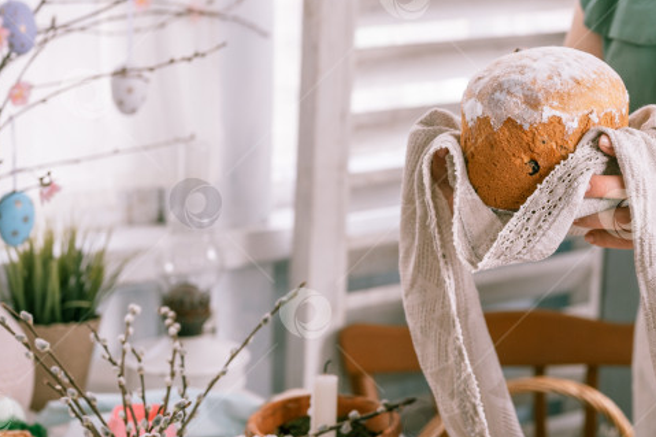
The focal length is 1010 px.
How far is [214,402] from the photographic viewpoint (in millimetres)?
1427

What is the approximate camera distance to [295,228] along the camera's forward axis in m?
1.88

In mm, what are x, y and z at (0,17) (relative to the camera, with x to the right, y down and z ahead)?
(-426, -263, 1353)

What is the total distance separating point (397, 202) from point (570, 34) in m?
0.71

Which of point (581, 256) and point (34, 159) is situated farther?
point (581, 256)

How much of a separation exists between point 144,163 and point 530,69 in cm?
103

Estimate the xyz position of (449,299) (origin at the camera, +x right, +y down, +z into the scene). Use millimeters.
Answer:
(121, 80, 1003)

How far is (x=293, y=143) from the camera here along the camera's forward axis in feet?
6.68

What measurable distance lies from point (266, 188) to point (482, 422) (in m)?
1.03

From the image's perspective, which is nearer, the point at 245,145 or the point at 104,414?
the point at 104,414

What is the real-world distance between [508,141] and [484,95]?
0.17 feet

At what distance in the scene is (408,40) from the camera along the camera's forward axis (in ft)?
6.40

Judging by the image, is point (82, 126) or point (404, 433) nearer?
point (82, 126)

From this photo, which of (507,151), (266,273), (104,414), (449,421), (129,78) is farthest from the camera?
(266,273)

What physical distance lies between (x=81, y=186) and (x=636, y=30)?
95cm

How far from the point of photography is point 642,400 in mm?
1332

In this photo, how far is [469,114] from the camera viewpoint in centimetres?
92

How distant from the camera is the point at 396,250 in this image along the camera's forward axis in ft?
6.63

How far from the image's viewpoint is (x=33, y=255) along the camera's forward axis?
1549 mm

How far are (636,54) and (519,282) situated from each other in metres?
1.06

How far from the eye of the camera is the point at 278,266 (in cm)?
198

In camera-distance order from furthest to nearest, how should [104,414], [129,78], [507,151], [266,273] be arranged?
1. [266,273]
2. [129,78]
3. [104,414]
4. [507,151]

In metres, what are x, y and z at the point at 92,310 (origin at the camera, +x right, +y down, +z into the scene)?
(-0.37, 0.14, 1.61)
